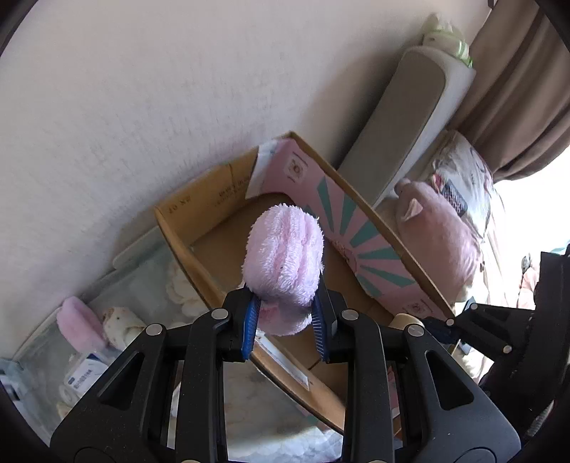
In reality, the fluffy pink towel at (x=281, y=264) is 3.7 cm wide.
The fluffy pink towel at (x=281, y=264) is at a depth of 9.7 cm.
